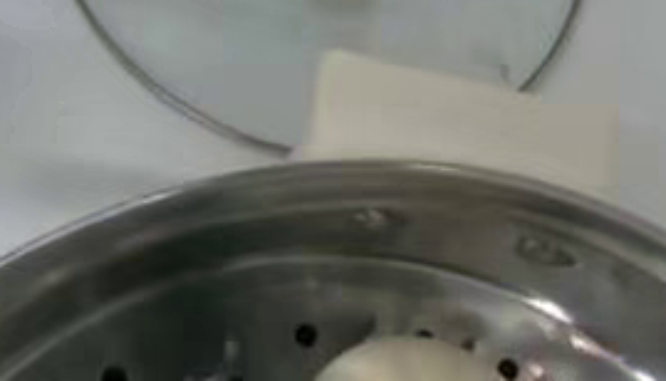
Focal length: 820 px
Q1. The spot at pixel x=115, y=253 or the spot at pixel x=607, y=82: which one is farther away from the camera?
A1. spot at pixel x=607, y=82

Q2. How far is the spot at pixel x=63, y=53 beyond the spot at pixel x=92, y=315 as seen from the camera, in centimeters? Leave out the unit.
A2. 19

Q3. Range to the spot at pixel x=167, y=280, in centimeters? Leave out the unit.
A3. 22

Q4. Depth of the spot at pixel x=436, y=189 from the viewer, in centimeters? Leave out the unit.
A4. 20

